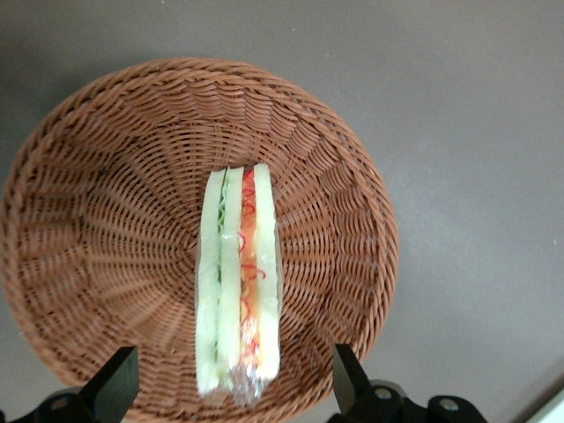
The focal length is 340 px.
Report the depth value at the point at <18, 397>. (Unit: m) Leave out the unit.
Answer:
0.328
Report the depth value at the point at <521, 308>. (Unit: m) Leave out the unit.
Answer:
0.332
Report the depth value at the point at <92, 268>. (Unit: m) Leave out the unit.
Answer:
0.291
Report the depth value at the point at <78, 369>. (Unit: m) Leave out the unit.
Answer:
0.271
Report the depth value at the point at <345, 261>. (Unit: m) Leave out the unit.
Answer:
0.287
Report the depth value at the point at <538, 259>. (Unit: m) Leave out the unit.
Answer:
0.322
